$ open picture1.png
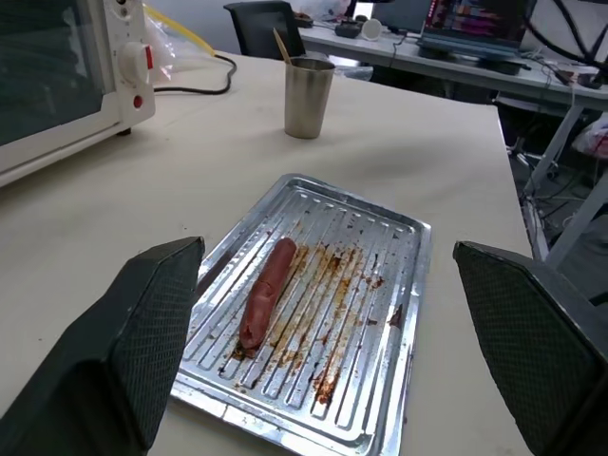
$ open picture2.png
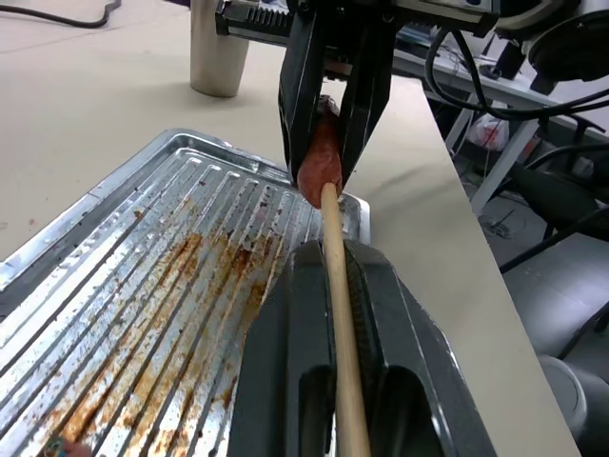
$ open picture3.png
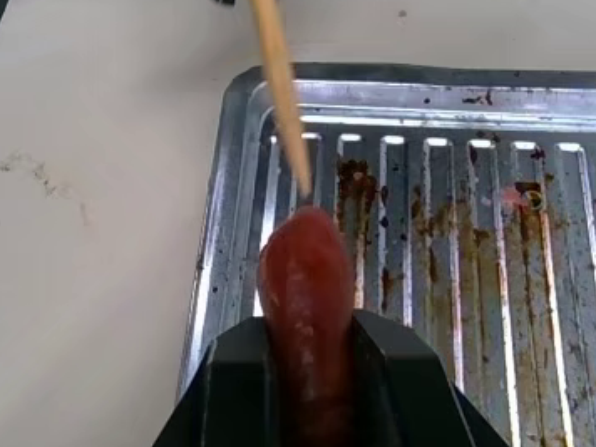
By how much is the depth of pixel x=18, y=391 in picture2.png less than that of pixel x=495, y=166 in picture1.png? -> 0.370 m.
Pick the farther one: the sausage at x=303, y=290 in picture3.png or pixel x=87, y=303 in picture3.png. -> Pixel x=87, y=303 in picture3.png.
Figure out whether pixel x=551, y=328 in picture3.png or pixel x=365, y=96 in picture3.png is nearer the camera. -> Pixel x=551, y=328 in picture3.png.
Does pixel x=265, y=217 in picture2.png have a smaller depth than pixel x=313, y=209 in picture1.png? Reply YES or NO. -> YES.
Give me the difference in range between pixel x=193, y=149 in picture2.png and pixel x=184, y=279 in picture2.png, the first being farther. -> 0.086 m.
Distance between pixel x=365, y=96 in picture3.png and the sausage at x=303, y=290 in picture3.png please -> 0.133 m.
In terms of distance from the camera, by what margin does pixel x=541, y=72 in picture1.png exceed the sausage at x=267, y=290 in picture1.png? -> 1.058 m.
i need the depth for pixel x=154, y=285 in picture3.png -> 0.180 m.
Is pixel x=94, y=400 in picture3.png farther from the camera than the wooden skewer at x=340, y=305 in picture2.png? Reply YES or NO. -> YES.
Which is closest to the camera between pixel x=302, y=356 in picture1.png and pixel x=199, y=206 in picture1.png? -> Pixel x=302, y=356 in picture1.png.
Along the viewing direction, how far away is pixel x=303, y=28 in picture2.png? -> 0.142 m.
